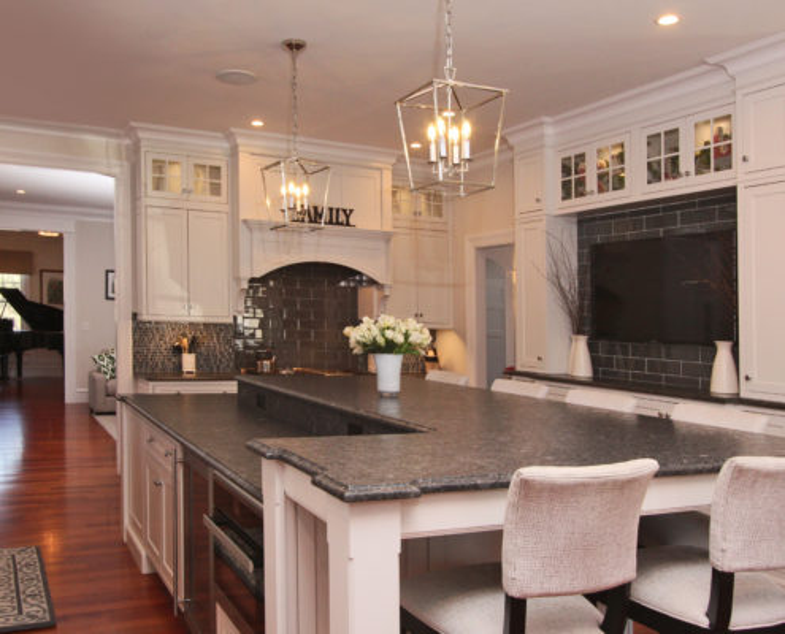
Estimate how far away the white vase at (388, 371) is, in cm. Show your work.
Endpoints: (388, 353), (388, 396)
True span ≈ 20.2 cm
Span in the image = 396 - 353 = 43 px
Focal length ≈ 770 px
Distance = focal length × true span / span in the image = 770 × 20.2 / 43 = 361.7 cm
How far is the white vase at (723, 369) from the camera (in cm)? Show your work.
Endpoints: (724, 340), (723, 397)
True span ≈ 35.1 cm
Span in the image = √((724 - 723)² + (397 - 340)²) = 57 px
Distance = focal length × true span / span in the image = 770 × 35.1 / 57 = 474.2 cm
